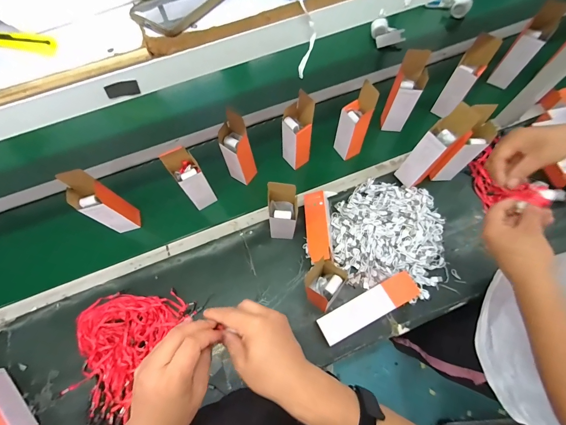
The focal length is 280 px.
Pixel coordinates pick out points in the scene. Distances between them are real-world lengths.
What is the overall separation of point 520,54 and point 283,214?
940 mm

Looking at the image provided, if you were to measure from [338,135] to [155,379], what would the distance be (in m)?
0.744

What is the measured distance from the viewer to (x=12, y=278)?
1.011 meters

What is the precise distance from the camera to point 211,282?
0.759 metres

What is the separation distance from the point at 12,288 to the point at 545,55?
76.57 inches

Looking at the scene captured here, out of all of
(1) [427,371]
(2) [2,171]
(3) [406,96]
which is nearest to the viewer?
(3) [406,96]

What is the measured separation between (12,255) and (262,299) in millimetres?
936

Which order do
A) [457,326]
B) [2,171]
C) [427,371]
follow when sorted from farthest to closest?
[427,371] > [2,171] > [457,326]

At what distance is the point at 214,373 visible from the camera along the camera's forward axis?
26.13 inches

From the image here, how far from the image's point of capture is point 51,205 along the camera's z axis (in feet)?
3.123

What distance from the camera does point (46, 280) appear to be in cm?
106.2

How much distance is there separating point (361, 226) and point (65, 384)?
0.853m

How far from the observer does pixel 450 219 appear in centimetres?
85.3

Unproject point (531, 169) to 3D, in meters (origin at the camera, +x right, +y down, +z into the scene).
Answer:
(0.398, -0.069, 0.445)

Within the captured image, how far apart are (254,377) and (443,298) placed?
60.0 cm

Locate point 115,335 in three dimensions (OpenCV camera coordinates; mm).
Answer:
(-424, 312, 706)

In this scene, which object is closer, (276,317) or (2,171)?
(276,317)

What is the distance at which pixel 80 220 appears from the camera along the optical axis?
1038 mm

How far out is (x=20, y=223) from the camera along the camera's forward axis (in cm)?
94.4

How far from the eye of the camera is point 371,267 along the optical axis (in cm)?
73.4

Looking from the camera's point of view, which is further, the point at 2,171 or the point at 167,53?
the point at 2,171

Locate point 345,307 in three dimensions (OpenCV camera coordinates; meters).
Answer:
(0.150, 0.227, 0.666)
